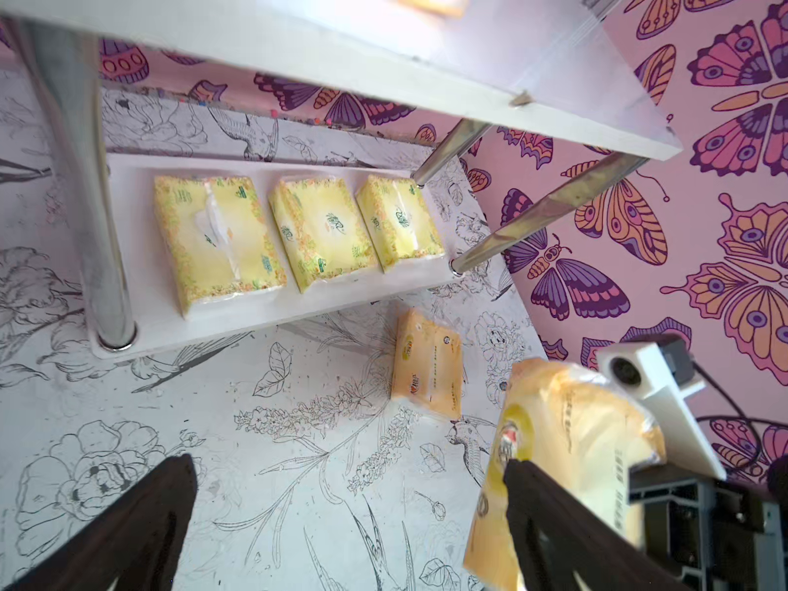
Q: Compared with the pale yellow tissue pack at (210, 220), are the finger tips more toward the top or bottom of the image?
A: bottom
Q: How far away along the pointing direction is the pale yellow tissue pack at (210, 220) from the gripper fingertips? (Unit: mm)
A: 241 mm
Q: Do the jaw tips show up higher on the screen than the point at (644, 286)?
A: no
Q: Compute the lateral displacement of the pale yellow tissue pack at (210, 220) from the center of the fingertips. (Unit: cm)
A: 13.1 cm left
